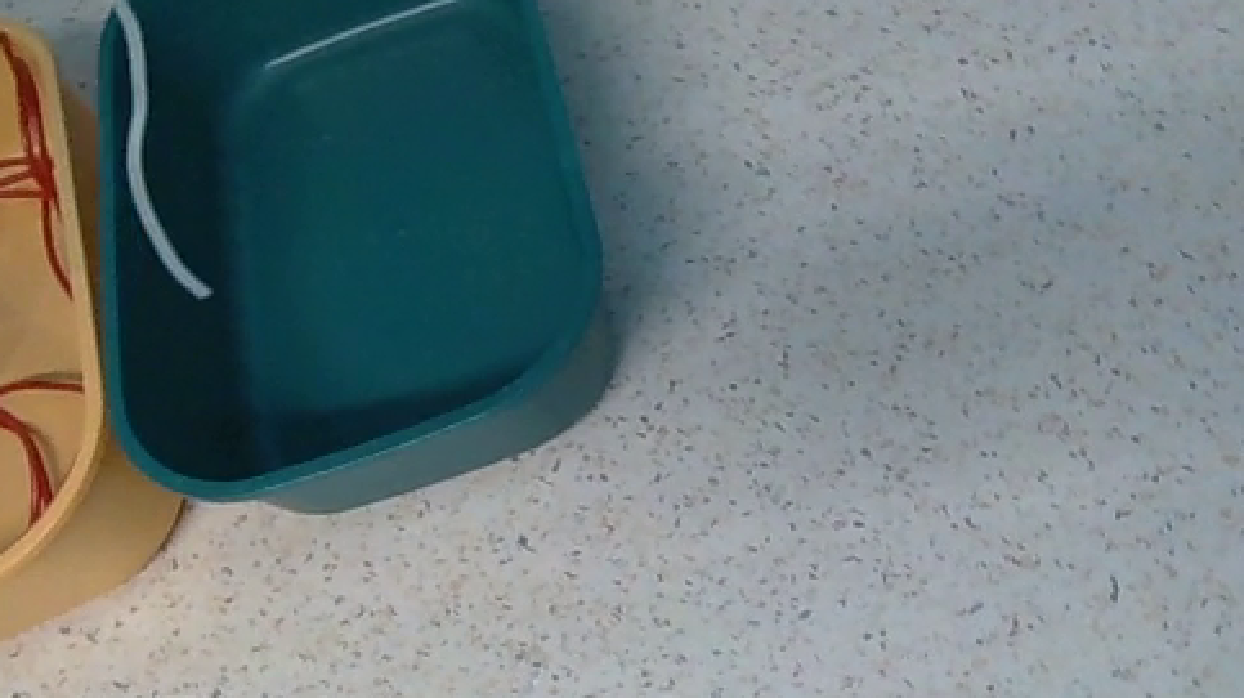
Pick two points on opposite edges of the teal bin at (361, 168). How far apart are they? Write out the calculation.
Real size ≈ 16.4 cm
Opposite edges: (104, 261), (571, 131)
Apparent size = √((571 - 104)² + (261 - 131)²) = 485 px
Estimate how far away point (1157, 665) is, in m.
0.297
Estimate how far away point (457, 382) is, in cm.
36.9
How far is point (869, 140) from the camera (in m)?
0.386
